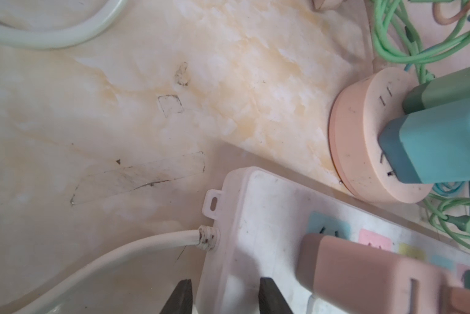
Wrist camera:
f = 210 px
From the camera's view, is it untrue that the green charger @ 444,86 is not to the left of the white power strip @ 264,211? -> no
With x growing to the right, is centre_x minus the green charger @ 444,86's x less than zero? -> yes
